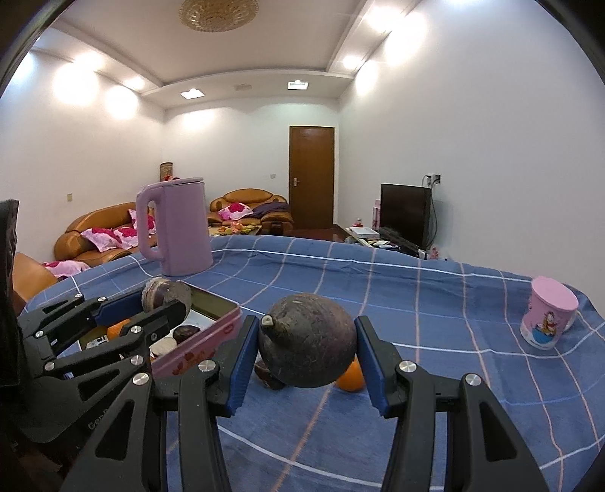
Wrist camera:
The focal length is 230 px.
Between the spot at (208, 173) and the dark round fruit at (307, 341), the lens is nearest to the dark round fruit at (307, 341).
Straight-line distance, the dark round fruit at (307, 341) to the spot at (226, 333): 18.7 cm.
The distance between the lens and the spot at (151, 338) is 11.3 cm.
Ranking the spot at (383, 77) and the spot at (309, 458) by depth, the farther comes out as the spot at (383, 77).
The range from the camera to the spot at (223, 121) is 370.3 cm.
